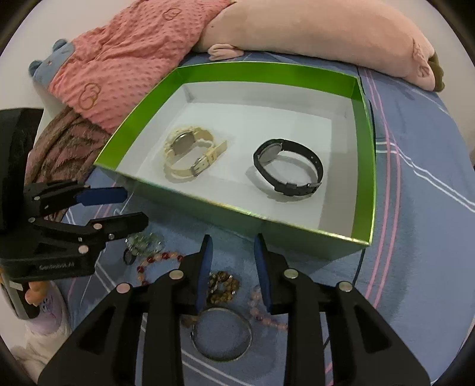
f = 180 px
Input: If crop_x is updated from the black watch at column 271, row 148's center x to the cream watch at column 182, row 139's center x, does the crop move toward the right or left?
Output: left
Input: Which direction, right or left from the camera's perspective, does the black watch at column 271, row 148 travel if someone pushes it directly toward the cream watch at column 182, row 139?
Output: left
